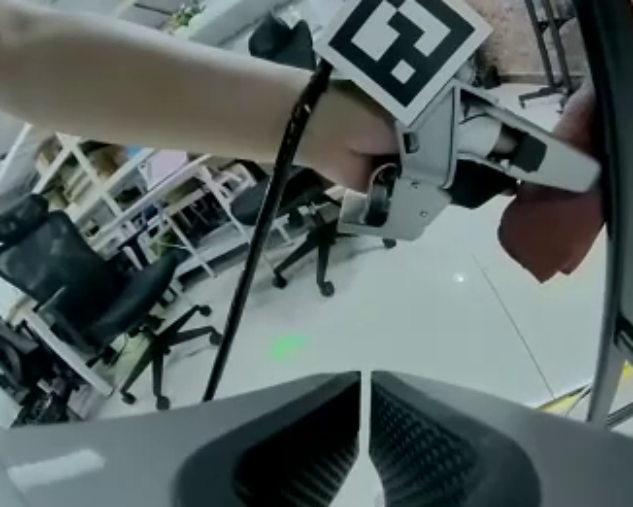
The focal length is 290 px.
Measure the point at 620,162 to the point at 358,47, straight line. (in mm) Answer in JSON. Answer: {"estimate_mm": 174}
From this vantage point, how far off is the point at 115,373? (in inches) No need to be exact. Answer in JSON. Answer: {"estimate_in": 68}
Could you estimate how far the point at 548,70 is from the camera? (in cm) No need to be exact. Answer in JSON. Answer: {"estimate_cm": 140}
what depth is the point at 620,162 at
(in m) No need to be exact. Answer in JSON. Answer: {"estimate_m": 0.12}
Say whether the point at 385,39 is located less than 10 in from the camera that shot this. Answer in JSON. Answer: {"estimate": true}
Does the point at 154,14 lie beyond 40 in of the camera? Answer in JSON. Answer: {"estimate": true}
